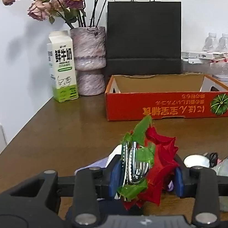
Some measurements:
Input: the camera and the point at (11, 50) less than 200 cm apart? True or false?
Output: true
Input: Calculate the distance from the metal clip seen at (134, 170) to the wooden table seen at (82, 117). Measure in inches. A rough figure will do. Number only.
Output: 17
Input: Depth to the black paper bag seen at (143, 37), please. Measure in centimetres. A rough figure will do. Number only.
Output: 65
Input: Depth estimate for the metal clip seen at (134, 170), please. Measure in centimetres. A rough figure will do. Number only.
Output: 12
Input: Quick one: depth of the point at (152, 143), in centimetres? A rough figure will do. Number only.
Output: 13
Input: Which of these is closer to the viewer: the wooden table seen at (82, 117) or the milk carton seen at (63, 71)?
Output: wooden table
